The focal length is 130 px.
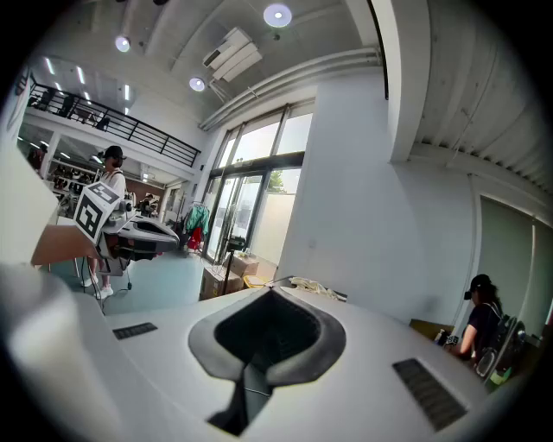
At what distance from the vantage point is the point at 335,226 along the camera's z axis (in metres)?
1.41

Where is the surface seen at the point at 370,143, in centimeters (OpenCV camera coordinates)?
(122.8, -101.5, 130.6)

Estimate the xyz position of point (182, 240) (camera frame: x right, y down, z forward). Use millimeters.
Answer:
(-2253, 437, 2816)

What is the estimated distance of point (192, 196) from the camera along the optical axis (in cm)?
356.9

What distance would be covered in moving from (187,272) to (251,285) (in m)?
1.54

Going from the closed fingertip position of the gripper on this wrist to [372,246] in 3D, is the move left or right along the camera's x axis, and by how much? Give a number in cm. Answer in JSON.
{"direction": "right", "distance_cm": 102.0}

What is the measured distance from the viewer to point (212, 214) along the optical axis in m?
3.25

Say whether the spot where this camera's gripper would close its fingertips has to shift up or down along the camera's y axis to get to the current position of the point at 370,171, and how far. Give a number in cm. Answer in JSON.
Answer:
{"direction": "up", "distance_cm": 65.7}

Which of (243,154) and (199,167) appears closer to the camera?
(243,154)

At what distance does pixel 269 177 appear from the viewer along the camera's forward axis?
8.251 ft

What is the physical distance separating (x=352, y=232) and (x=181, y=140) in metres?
5.26

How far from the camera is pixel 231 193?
3047mm

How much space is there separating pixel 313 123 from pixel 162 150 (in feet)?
14.23

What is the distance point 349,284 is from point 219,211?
308.6 cm

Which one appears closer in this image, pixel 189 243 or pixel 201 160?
pixel 189 243

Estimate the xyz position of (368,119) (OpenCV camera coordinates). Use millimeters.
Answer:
(1345, -1479, 1338)

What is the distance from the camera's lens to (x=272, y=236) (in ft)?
7.26

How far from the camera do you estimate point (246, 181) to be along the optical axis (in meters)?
2.86

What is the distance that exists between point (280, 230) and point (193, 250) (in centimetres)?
253.0

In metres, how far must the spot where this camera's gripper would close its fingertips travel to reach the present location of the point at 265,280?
1.94

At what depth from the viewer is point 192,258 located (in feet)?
9.45

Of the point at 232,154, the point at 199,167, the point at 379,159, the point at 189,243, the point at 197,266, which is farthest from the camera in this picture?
the point at 199,167

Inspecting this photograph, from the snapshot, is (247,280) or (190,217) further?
(190,217)

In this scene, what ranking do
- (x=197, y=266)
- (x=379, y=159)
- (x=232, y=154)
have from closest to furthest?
(x=379, y=159), (x=197, y=266), (x=232, y=154)

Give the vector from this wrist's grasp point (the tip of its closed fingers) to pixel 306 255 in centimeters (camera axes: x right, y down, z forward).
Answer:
(39.1, 34.1, 142.6)

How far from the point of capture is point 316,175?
163.7cm

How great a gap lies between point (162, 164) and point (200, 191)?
5.148 feet
